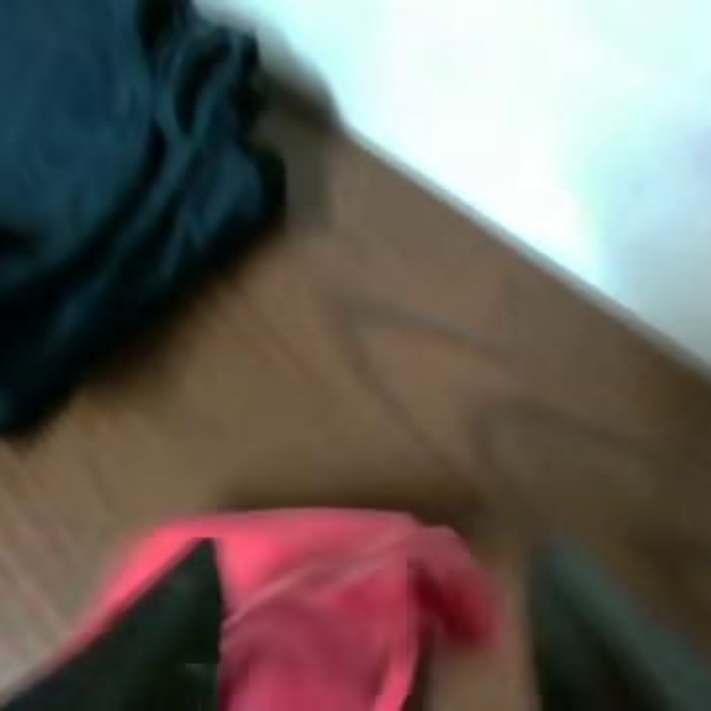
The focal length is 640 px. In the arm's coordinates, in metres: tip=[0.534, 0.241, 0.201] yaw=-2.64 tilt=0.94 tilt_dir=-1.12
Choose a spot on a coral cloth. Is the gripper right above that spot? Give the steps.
Coral cloth: pixel (316, 591)
Where the gripper would land: (337, 664)
Error right in the image ≈ -0.008 m
Error up in the image ≈ 0.026 m
Image right, in the arm's axes = (cos(yaw), sin(yaw)) = (cos(-2.64), sin(-2.64)) = (-0.877, -0.481)
Image up, in the arm's axes = (-sin(yaw), cos(yaw)) = (0.481, -0.877)
Move = error right × image right + error up × image up = -0.008 × (-0.877, -0.481) + 0.026 × (0.481, -0.877) = (0.020, -0.019) m
Goal = tip + move = (0.534, 0.241) + (0.020, -0.019) = (0.554, 0.222) m
Distance to move = √(0.020² + (-0.019)²) = 0.028 m
Lined up (within 0.02 m)? 0.028 ≥ 0.02, so no
